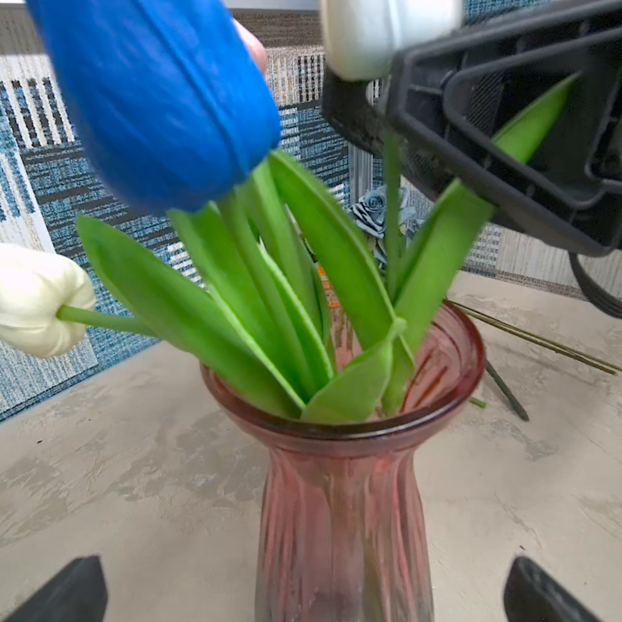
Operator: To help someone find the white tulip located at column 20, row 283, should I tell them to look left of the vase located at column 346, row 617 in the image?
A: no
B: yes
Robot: B: yes
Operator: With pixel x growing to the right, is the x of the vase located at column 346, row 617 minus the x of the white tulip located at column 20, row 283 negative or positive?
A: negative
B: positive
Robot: B: positive
